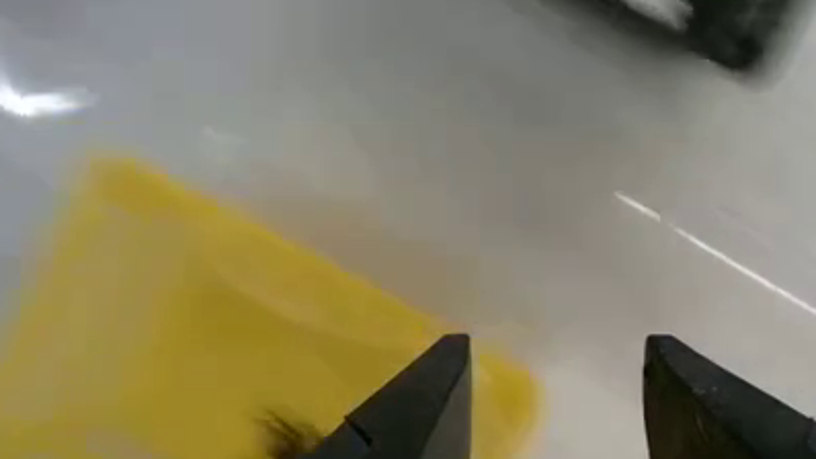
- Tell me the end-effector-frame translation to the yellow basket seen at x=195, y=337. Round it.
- left by 13 centimeters, down by 6 centimeters and forward by 13 centimeters
